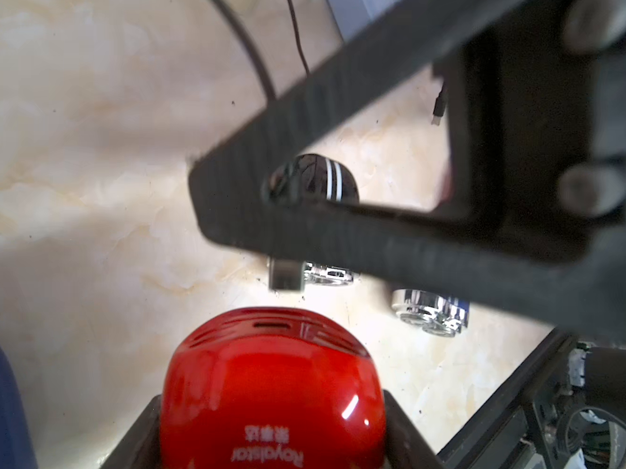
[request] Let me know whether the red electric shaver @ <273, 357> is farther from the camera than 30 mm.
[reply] Yes.
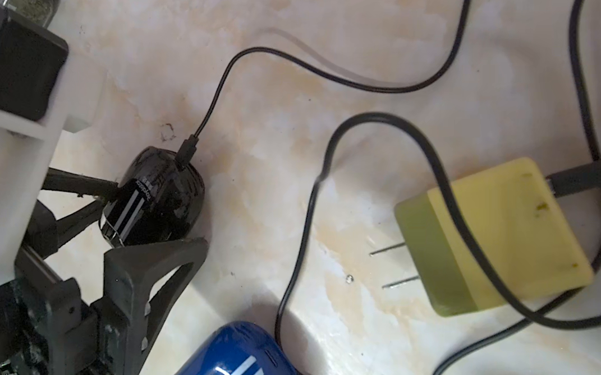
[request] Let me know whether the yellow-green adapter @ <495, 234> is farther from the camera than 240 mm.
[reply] No.
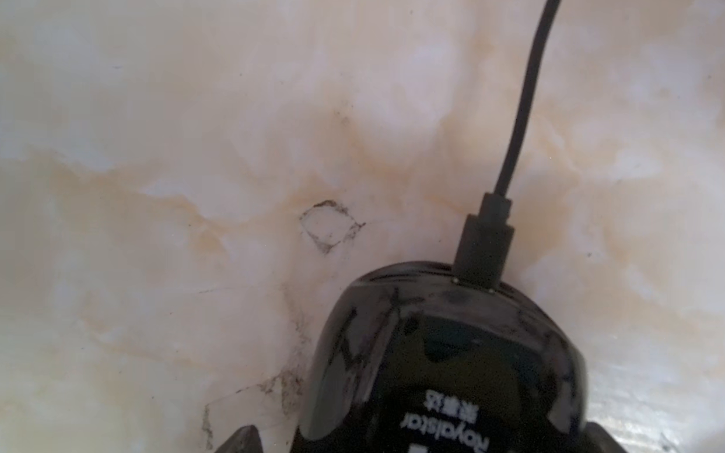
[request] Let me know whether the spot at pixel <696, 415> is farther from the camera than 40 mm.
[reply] Yes.
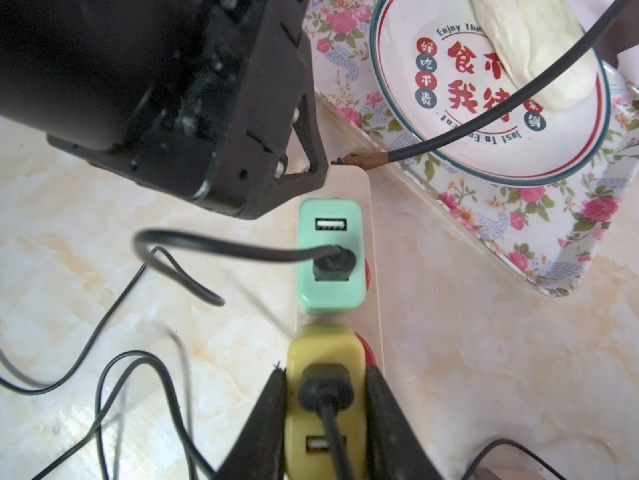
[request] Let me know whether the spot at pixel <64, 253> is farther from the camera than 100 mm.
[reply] Yes.
